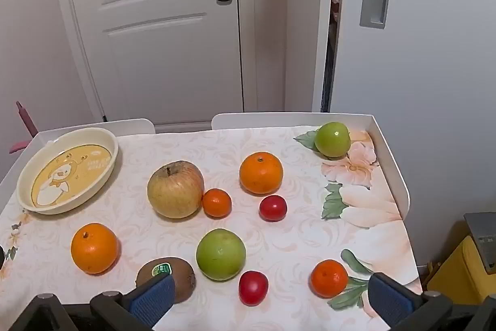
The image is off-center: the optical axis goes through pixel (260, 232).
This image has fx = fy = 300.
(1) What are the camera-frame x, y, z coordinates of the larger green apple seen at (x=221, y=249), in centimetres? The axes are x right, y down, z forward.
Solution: (-4.6, 4.5, 29.3)
